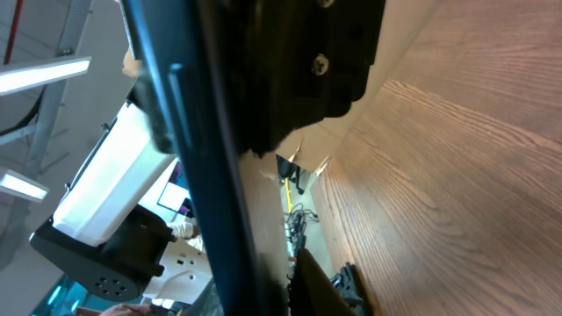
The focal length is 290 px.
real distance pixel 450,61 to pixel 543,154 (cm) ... 33.4
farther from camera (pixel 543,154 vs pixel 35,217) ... pixel 35,217
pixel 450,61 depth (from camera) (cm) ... 62.2
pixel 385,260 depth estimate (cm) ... 52.3
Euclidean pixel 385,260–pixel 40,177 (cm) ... 520.5
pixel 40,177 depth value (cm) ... 416.7
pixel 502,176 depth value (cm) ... 39.6
